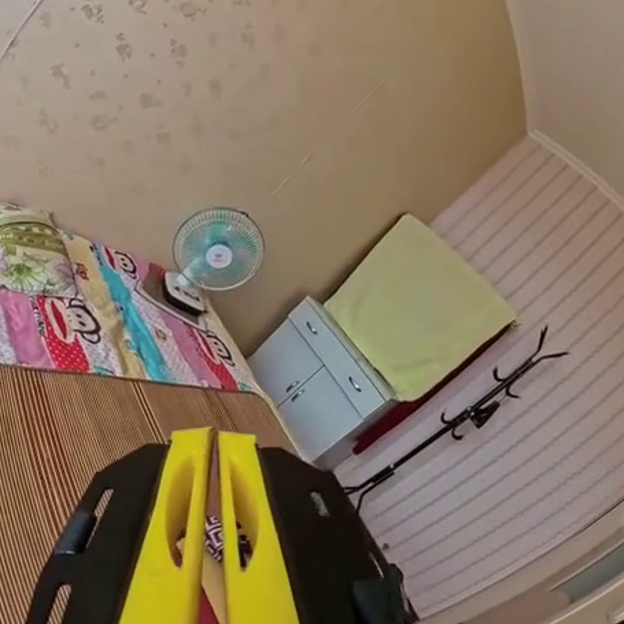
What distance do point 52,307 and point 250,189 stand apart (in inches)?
47.02

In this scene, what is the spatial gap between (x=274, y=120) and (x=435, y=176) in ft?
4.76

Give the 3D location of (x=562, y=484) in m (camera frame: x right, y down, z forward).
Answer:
(1.710, 0.951, 2.125)

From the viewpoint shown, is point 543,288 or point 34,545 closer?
point 34,545

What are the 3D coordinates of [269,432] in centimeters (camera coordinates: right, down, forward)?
(-15.1, 43.8, 136.7)

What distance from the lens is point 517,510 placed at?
2.17 m

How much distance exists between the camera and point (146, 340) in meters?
1.25

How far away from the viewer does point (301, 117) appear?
182.9cm

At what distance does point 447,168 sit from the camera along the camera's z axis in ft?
9.19

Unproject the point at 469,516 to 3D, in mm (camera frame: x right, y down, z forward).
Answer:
(1123, 1255, 2261)

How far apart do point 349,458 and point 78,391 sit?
7.249 ft

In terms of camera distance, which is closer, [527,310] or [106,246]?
[106,246]

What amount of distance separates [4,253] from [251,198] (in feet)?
4.04

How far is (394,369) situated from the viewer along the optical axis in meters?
2.52

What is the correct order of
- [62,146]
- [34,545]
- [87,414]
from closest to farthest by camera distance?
[34,545] → [87,414] → [62,146]

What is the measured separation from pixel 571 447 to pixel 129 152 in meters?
2.89

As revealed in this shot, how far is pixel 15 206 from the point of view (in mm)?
1161

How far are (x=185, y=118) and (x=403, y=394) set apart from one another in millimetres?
1949

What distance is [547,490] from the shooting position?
214.4 centimetres

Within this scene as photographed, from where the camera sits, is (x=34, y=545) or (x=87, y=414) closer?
(x=34, y=545)

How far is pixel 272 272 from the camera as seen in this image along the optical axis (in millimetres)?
2449

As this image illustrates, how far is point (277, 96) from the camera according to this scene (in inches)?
65.96

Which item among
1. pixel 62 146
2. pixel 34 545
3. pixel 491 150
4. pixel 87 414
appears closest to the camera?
pixel 34 545
